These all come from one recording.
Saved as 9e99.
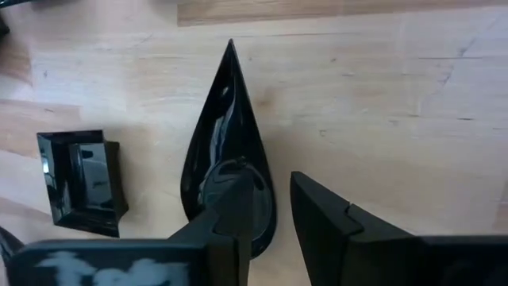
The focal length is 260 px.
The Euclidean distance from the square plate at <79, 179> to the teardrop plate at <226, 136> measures 0.122 metres.
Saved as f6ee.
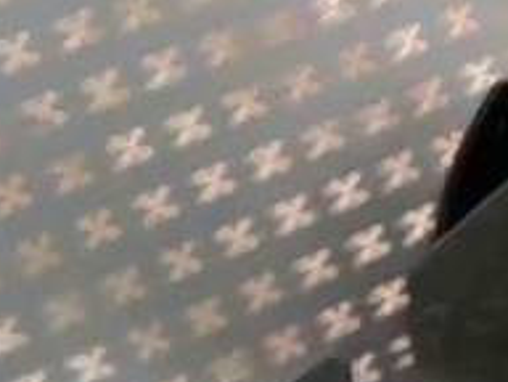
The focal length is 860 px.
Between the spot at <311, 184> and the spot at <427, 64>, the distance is 0.033 metres.
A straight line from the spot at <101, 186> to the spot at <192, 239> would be 0.019 metres long.
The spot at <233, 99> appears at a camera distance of 0.168 metres.
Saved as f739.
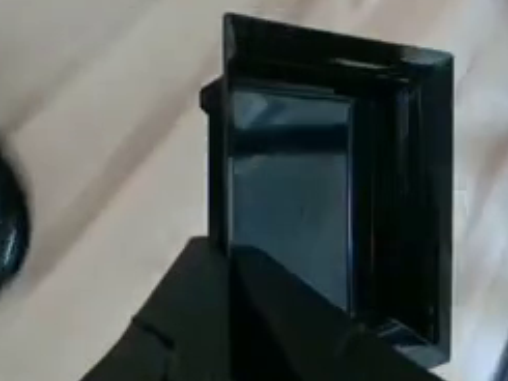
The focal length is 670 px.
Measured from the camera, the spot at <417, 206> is 0.135 metres away.
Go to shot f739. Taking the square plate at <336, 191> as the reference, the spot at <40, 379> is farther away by 0.086 metres.
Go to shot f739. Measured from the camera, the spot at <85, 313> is 0.232 metres away.
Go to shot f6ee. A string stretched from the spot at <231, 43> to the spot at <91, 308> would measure 0.056 metres.
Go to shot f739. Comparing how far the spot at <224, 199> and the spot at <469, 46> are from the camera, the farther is the spot at <469, 46>.
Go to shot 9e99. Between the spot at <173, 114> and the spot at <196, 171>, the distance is 0.038 metres.
